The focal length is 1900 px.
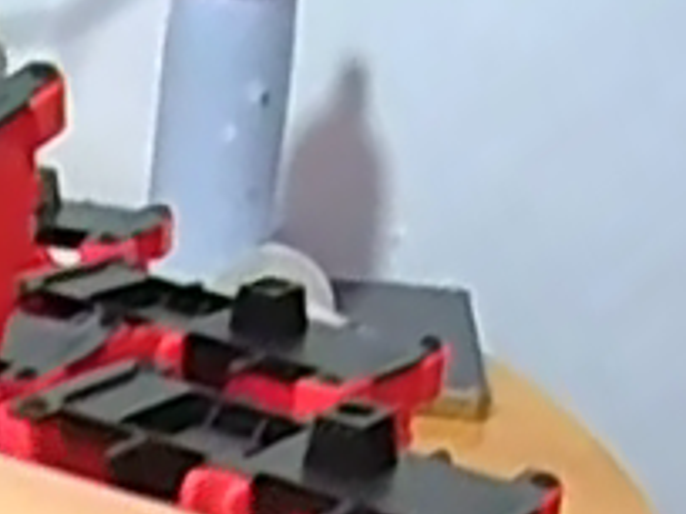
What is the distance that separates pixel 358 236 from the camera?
1.120 metres

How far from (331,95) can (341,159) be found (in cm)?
3.9

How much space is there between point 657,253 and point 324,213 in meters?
0.192

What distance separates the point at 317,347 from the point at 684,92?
0.457m

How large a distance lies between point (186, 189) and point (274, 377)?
34.3 cm

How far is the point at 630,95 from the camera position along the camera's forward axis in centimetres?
107.0

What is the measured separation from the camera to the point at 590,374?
3.707 feet

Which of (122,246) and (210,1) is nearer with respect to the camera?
(122,246)

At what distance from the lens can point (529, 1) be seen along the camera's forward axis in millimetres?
1081

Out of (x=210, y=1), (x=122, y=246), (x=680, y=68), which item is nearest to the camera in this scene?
(x=122, y=246)

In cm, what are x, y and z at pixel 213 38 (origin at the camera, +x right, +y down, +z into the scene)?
(-6.2, -10.5, 91.7)

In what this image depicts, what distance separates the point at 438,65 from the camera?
113.3cm

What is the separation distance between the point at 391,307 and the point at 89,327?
0.394 m

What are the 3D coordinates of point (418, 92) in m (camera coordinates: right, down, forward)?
(0.045, -0.099, 1.149)

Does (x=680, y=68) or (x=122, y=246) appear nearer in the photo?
(x=122, y=246)

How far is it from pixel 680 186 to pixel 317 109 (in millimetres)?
211

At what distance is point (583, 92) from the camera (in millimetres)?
1083

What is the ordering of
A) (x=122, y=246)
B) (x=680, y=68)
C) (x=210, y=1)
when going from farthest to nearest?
1. (x=680, y=68)
2. (x=210, y=1)
3. (x=122, y=246)

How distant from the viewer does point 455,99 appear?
1.133 meters

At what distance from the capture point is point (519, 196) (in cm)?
112.9

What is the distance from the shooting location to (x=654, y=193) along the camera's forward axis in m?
1.072

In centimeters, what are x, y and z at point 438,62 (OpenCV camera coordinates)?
(5.6, -11.5, 113.3)
